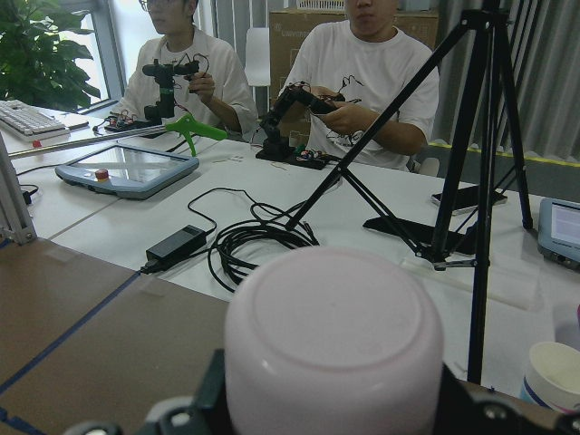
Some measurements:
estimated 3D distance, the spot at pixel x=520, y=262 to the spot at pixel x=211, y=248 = 56 cm.
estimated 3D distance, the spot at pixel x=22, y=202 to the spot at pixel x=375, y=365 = 71 cm.
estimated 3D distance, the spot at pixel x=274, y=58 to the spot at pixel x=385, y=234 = 195 cm.
